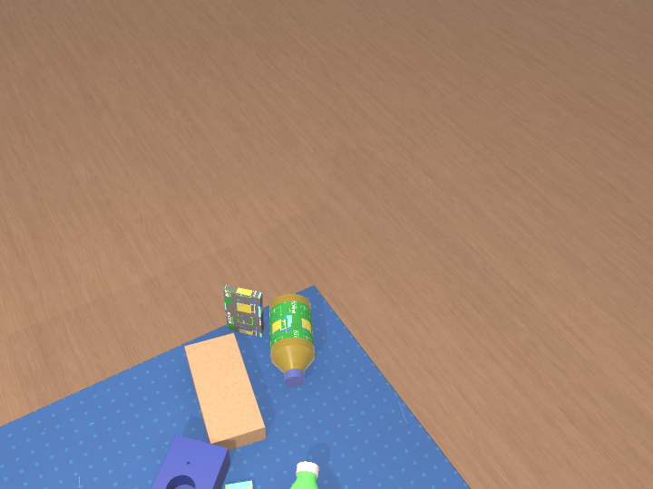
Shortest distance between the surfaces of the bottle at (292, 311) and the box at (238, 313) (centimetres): 1 centimetre
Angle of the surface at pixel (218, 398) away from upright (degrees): 90 deg
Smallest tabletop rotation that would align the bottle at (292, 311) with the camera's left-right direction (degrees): 85 deg
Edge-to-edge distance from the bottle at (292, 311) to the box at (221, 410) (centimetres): 4 centimetres
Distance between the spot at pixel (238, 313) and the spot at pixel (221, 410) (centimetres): 16 centimetres
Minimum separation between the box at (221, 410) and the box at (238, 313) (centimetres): 3 centimetres
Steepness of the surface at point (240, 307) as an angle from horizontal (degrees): 90 deg
